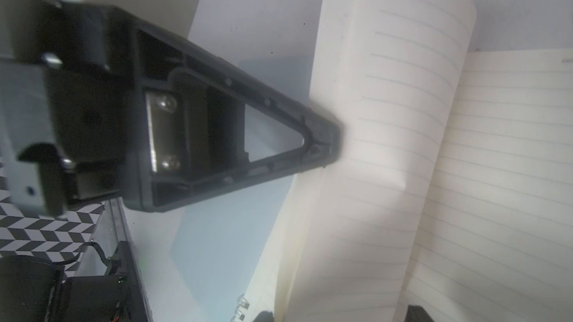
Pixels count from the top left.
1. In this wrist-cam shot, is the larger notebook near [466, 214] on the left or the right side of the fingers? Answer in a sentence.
The larger notebook near [466, 214] is positioned to the gripper's right.
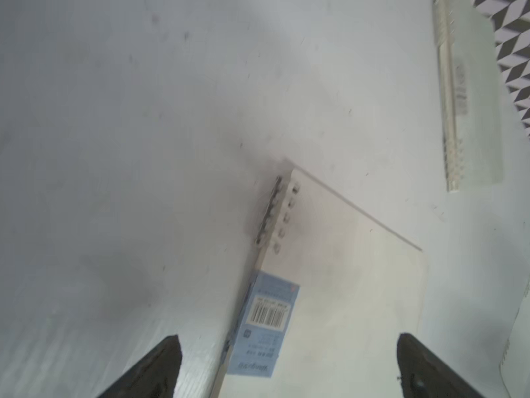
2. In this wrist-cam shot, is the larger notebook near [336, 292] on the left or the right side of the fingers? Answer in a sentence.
The larger notebook near [336, 292] is positioned to the gripper's right.
